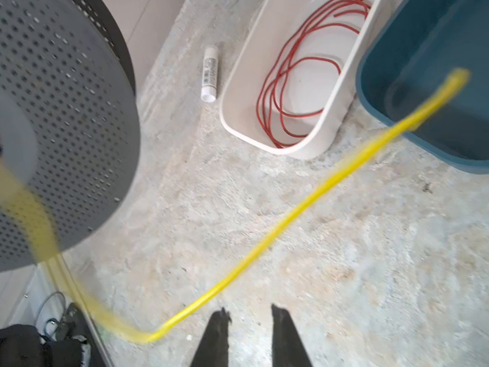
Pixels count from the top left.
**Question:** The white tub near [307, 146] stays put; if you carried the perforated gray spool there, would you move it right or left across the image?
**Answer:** Right

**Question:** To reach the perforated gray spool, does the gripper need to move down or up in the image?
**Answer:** Up

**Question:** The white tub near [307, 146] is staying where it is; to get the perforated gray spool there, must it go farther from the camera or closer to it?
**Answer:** Farther

